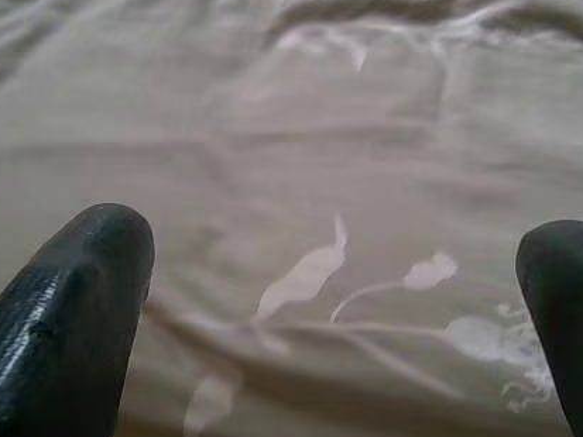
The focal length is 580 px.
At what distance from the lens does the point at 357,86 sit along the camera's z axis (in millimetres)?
353

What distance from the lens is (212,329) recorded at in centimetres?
27.7

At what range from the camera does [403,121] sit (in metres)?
0.339

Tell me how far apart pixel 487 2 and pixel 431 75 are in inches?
3.38

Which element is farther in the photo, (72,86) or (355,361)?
(72,86)

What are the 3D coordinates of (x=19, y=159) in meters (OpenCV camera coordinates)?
(-0.154, -0.033, 0.321)

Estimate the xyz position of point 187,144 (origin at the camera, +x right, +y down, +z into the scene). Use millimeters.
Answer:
(-60, -43, 329)

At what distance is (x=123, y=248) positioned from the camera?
0.293ft

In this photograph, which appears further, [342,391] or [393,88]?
[393,88]

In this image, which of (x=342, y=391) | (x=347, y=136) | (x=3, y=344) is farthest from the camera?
(x=347, y=136)

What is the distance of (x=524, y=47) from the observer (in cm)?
37.4

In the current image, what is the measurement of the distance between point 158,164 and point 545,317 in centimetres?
26.2

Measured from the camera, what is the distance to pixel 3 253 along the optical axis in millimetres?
292

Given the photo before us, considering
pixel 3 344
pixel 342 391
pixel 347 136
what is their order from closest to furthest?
pixel 3 344 → pixel 342 391 → pixel 347 136

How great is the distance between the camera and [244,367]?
0.273 m

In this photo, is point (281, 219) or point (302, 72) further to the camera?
point (302, 72)

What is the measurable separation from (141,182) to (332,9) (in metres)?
0.182

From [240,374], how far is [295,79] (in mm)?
185

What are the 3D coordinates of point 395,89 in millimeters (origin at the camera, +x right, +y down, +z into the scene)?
(66, -81, 353)

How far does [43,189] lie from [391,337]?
20.2cm

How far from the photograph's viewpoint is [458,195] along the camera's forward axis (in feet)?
1.021

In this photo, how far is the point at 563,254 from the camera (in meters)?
0.087
